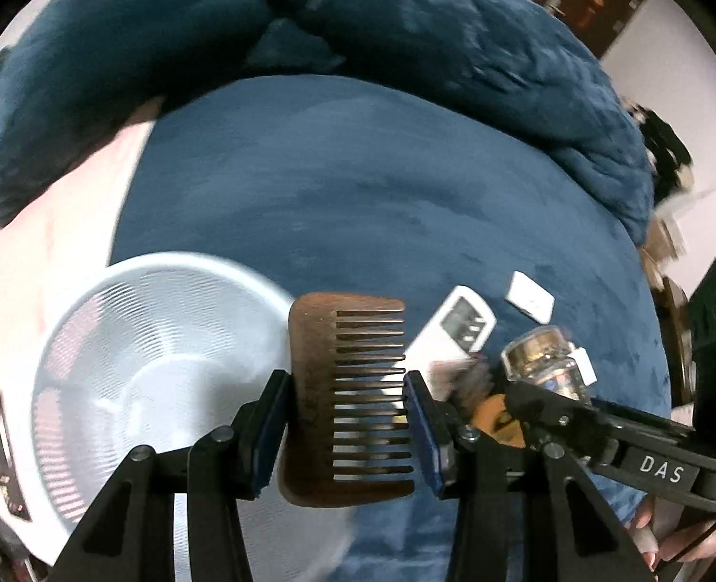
What depth does the camera see the surface at [464, 154] at? [centimeters] 41.6 cm
What depth does the camera see the surface at [508, 160] at? [centimeters] 45.1 cm
What depth does the camera see the surface at [455, 206] at? [centimeters] 35.6 cm
What depth does the camera see the surface at [529, 424] at? [centimeters] 13.1 cm
